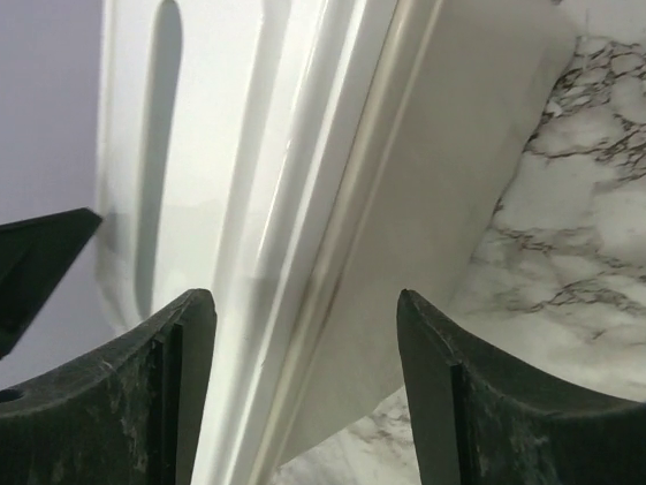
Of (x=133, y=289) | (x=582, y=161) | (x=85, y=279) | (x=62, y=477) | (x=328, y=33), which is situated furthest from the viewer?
(x=85, y=279)

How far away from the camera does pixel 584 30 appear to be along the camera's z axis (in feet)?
0.747

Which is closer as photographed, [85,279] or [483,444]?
[483,444]

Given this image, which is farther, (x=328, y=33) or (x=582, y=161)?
(x=582, y=161)

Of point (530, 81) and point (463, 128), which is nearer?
point (463, 128)

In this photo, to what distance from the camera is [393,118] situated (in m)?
0.146

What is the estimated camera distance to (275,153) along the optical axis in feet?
0.489

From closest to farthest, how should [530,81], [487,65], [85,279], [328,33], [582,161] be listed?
[328,33] < [487,65] < [530,81] < [582,161] < [85,279]

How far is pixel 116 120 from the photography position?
27.2cm

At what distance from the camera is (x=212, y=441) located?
20.9 cm

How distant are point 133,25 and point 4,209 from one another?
15.79 inches

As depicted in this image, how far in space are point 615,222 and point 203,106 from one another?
190mm

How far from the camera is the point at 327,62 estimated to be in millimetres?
133

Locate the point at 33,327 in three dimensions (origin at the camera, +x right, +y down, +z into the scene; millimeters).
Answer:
(-323, 95, 555)

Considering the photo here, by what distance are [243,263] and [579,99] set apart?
0.177 metres

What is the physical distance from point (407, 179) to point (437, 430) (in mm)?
94

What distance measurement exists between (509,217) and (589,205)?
42mm

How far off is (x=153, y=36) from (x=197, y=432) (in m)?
0.169

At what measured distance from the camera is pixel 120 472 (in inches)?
3.24

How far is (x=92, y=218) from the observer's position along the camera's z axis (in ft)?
0.940

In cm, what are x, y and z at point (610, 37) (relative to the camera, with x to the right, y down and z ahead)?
(12.8, -9.1, 22.0)

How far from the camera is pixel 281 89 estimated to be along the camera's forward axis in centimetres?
14.5

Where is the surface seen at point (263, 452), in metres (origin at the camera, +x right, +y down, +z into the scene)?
(-0.025, 0.088, 0.209)
